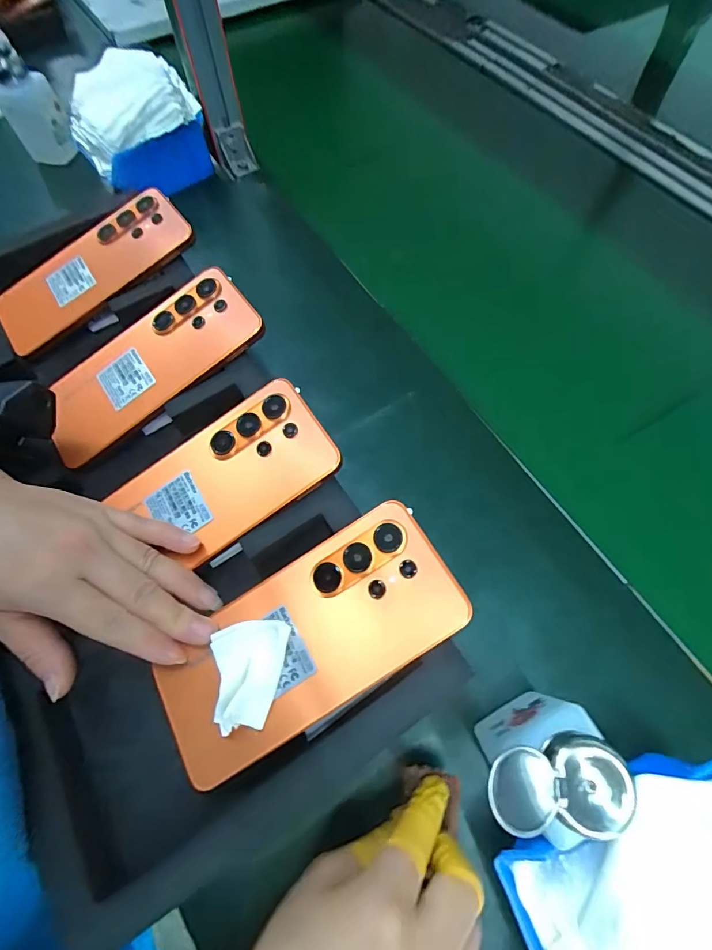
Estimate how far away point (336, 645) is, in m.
0.230
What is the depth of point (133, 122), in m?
0.470
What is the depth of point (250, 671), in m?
0.221
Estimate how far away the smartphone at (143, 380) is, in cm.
31.6
